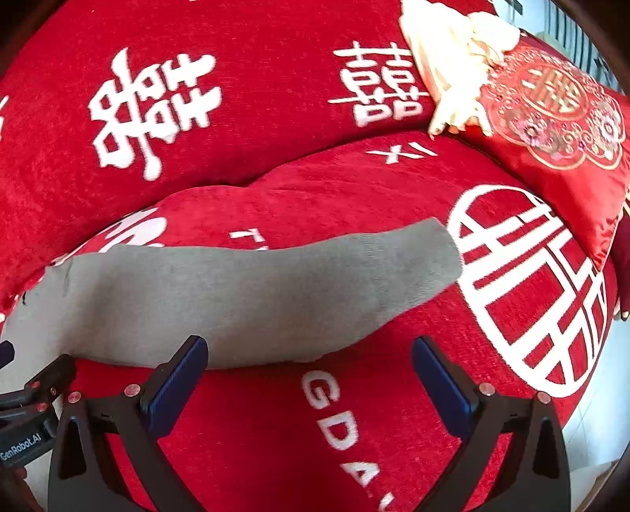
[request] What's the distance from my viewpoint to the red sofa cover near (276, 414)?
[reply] 15.0 centimetres.
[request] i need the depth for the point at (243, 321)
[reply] 18.5 centimetres.
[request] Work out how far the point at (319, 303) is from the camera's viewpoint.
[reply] 19.2 centimetres.
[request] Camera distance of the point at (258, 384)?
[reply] 16.1 centimetres.
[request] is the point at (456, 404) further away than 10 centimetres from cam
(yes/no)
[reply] No.
